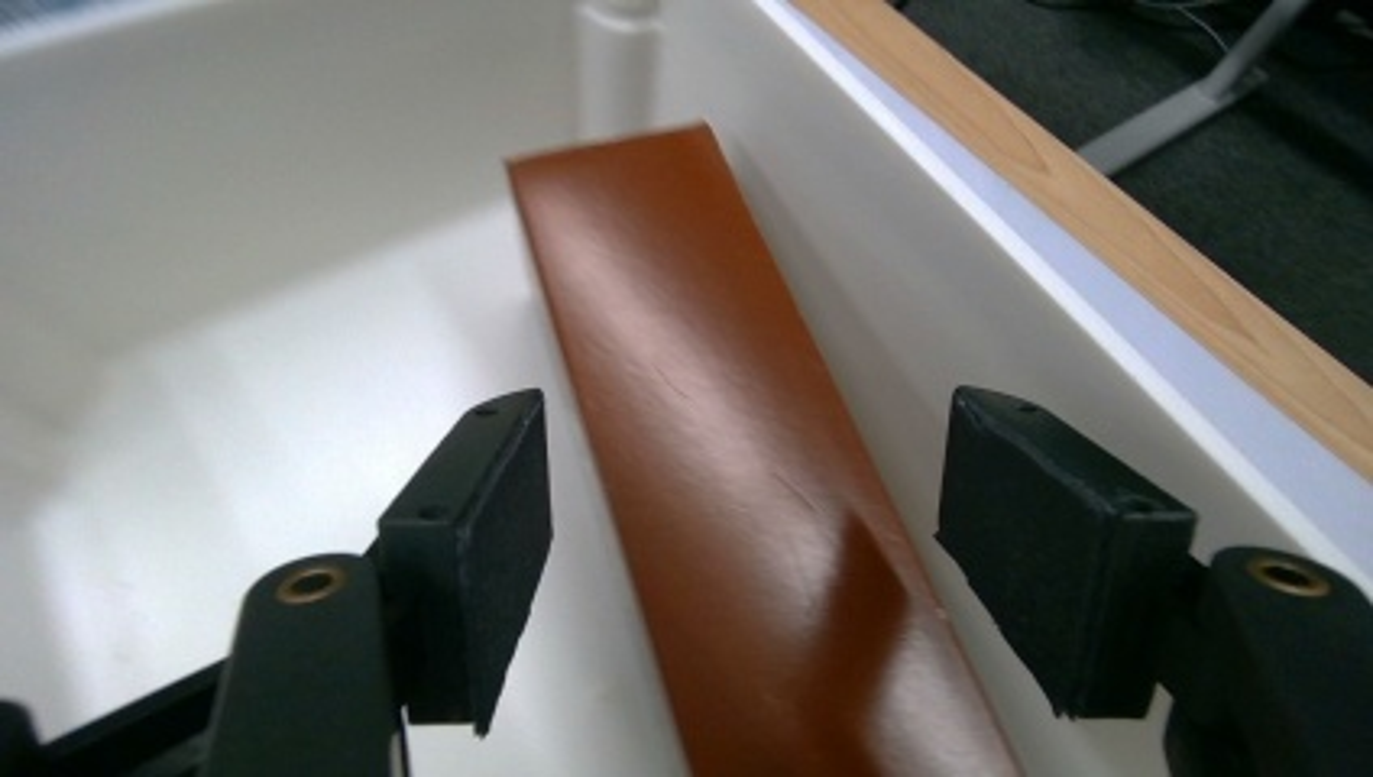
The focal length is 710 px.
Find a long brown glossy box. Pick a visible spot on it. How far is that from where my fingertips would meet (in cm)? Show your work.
Where the fingertips would meet: pixel (741, 429), depth ≈ 11.2 cm
Long brown glossy box: pixel (730, 471), depth ≈ 12.5 cm
Forward = object depth − fingertip depth = 12.5 − 11.2 = 1.3 cm
Right of the fingertips ≈ -0.1 cm
Down from the fingertips ≈ 0.8 cm
Distance = √(forward² + right² + down²) = √(1.3² + (-0.1)² + 0.8²) = 1.5 cm
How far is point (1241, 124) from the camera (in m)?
1.300
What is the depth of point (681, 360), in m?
0.135
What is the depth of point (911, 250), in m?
0.141
